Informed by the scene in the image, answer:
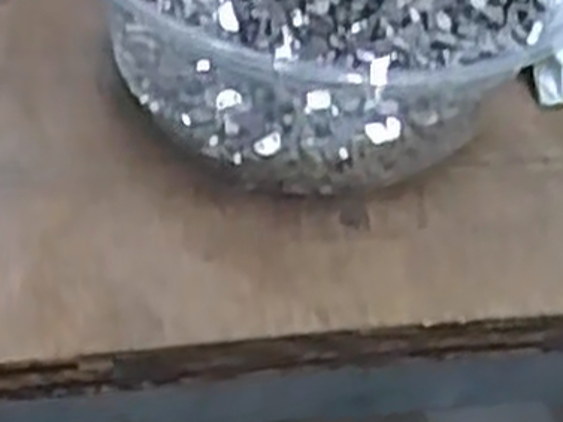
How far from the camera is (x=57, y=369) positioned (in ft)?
0.834

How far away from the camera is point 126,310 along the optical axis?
0.861ft

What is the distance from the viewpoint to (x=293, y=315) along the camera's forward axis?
27.2 centimetres

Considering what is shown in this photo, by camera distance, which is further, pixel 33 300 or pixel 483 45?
pixel 483 45

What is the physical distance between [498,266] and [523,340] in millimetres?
19

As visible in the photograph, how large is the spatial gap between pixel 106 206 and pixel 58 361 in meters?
0.049

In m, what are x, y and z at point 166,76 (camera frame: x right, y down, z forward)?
(-0.029, -0.034, 0.295)

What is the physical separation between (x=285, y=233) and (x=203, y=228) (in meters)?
0.020

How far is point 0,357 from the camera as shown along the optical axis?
0.815 feet

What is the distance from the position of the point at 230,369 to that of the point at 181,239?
3.4 centimetres

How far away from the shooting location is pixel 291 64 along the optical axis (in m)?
0.290

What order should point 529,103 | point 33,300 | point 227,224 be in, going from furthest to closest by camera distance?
point 529,103 → point 227,224 → point 33,300

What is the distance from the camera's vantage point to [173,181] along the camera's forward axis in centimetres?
29.4

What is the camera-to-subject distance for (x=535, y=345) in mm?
287

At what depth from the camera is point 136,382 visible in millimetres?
263

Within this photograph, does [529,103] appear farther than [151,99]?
Yes

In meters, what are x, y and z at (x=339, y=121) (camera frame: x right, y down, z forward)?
(0.014, -0.021, 0.279)

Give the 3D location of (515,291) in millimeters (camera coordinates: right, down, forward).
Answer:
(55, 19, 285)

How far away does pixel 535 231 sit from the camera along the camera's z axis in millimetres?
300

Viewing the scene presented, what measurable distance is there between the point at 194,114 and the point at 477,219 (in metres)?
0.076

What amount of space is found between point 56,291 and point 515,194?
0.122 m

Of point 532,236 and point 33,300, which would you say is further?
point 532,236

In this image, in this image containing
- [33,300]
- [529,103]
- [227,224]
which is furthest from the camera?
[529,103]
